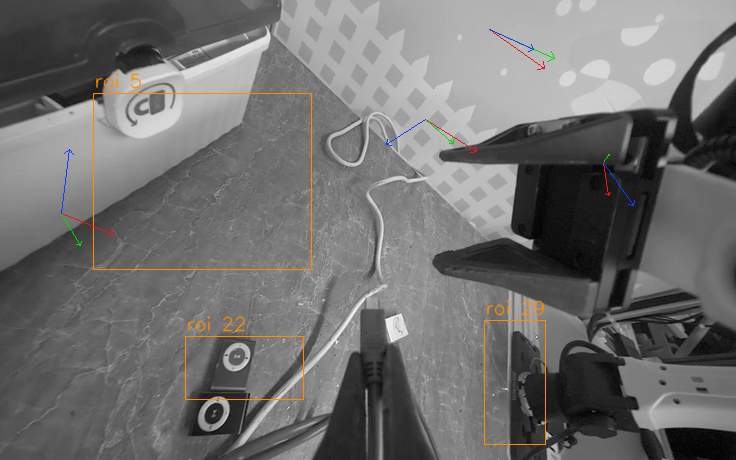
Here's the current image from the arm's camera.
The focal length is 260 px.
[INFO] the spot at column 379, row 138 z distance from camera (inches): 21
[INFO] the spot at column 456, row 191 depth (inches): 24
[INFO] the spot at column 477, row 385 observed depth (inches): 16
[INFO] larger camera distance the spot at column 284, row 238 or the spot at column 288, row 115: spot at column 288, row 115
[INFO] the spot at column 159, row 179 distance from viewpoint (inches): 11
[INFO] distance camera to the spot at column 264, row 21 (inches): 10
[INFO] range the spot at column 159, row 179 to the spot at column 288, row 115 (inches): 8
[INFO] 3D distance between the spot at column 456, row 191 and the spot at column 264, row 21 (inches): 19
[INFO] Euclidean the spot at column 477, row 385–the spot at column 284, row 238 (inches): 14
